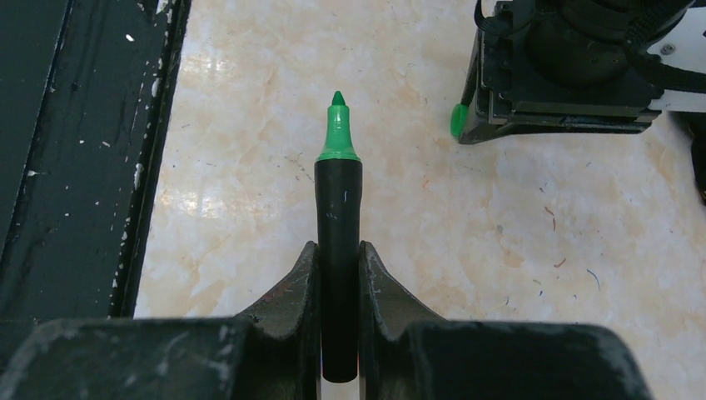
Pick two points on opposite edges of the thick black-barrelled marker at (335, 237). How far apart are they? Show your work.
Real size ≈ 1.3 cm
Edges: (318, 237), (359, 237)
Apparent size = 359 − 318 = 41 px
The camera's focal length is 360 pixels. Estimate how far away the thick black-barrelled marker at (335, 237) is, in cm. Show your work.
Depth = focal length × real size / apparent size = 360 × 1.3 / 41 = 11.4 cm
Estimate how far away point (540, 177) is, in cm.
31.9
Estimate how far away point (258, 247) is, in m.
0.251
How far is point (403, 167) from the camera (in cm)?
28.8
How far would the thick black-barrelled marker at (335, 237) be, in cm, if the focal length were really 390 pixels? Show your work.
Depth = focal length × real size / apparent size = 390 × 1.3 / 41 = 12.4 cm
